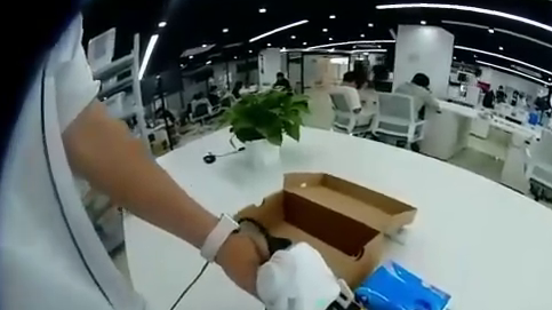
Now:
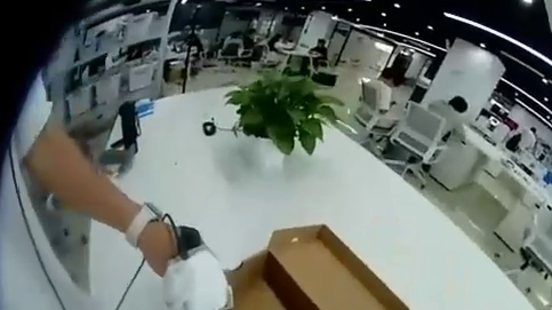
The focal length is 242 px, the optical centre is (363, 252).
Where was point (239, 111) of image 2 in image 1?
[231, 129]
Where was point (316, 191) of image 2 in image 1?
[311, 167]
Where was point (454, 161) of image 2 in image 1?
[438, 133]
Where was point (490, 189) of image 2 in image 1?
[482, 148]
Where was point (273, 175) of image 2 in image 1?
[274, 167]
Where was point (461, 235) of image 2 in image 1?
[448, 166]
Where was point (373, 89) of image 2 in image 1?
[340, 95]
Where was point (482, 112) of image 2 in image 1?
[450, 84]
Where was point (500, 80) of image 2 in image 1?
[454, 49]
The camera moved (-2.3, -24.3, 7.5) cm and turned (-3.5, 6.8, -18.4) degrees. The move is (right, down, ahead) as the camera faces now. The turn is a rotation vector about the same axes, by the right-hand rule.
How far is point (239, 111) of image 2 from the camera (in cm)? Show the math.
Match in image 1: (231, 129)
Lens distortion: too large to triangulate
Depth ≈ 61.1 cm
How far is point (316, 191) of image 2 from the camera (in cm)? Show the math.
Match in image 1: (311, 167)
Lens distortion: too large to triangulate
Depth ≈ 75.0 cm
